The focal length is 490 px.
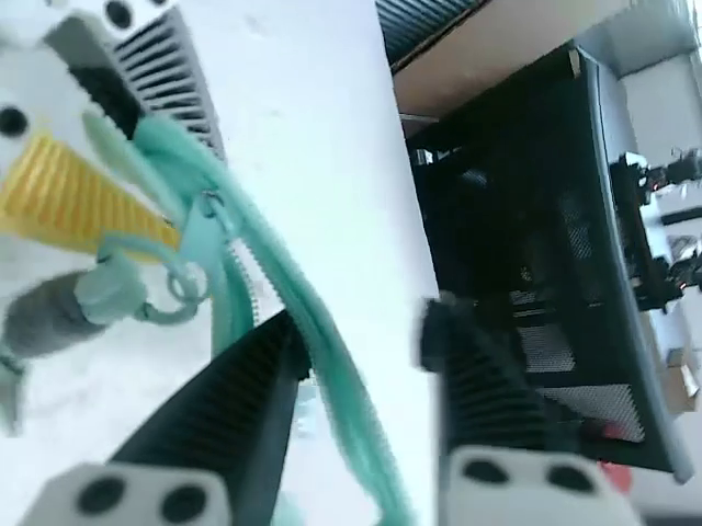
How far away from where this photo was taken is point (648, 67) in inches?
45.50

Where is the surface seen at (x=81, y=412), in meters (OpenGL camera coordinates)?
(-0.148, -0.079, -0.263)

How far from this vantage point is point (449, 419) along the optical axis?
0.124 meters

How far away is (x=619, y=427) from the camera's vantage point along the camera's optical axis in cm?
53.3

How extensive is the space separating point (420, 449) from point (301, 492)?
0.468ft

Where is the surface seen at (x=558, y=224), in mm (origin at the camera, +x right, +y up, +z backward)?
(246, 49, -618)

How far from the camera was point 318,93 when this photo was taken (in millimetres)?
459

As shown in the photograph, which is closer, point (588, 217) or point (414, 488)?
point (414, 488)

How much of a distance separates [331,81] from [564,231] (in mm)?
334

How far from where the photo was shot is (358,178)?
477 mm

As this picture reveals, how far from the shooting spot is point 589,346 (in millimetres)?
562

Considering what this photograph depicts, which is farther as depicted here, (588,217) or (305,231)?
(588,217)

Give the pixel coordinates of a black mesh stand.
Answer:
[528, 219]

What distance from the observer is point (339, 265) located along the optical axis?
1.416 feet

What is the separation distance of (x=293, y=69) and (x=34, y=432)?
13.32 inches

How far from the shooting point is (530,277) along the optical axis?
25.43 inches

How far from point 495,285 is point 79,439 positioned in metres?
0.561

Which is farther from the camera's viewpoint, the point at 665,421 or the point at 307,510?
the point at 665,421
